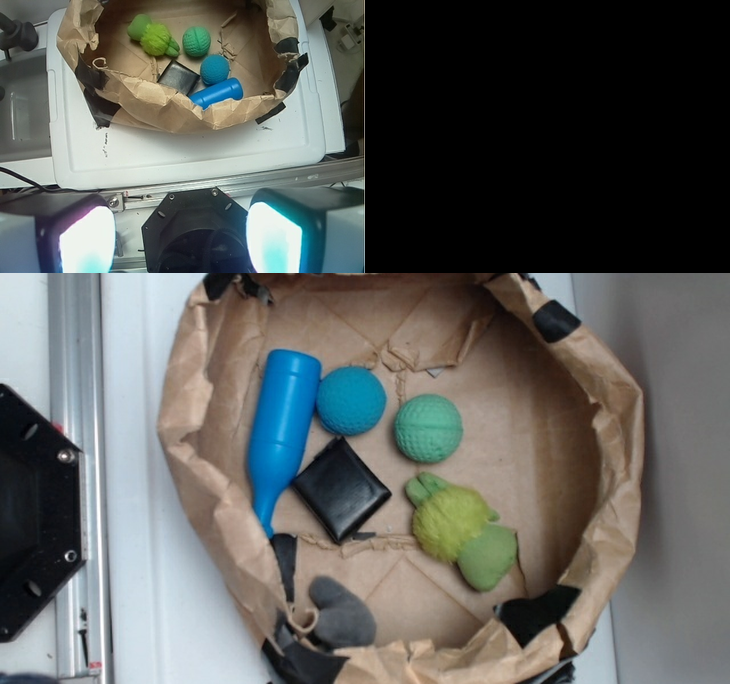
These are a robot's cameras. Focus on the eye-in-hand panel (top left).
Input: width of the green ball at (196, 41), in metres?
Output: around 0.039 metres
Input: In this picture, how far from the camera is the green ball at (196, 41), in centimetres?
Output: around 25.3 centimetres
